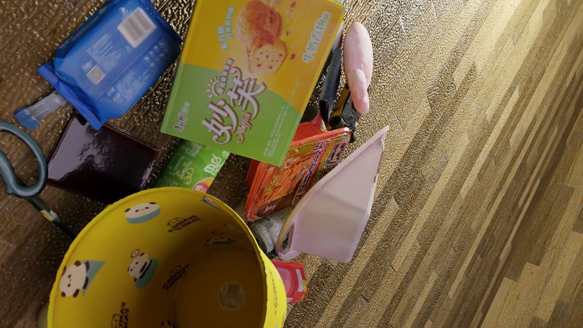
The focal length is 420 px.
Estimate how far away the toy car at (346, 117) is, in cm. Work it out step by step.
Edges: (347, 85), (329, 130)
Physical span ≈ 9.7 cm
Span in the image = √((347 - 329)² + (130 - 85)²) = 48 px
Distance = focal length · physical span / span in the image = 420 · 9.7 / 48 = 84.9 cm
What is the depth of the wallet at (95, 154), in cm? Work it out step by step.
Edges: (55, 145), (146, 180)
Physical span ≈ 12.2 cm
Span in the image = √((146 - 55)² + (180 - 145)²) = 97 px
Distance = focal length · physical span / span in the image = 420 · 12.2 / 97 = 52.8 cm
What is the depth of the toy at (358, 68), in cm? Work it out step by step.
Edges: (357, 22), (360, 114)
Physical span ≈ 16.4 cm
Span in the image = √((360 - 357)² + (114 - 22)²) = 92 px
Distance = focal length · physical span / span in the image = 420 · 16.4 / 92 = 74.9 cm
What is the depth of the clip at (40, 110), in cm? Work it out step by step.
Edges: (20, 123), (58, 92)
Physical span ≈ 5.4 cm
Span in the image = √((58 - 20)² + (123 - 92)²) = 49 px
Distance = focal length · physical span / span in the image = 420 · 5.4 / 49 = 46.3 cm
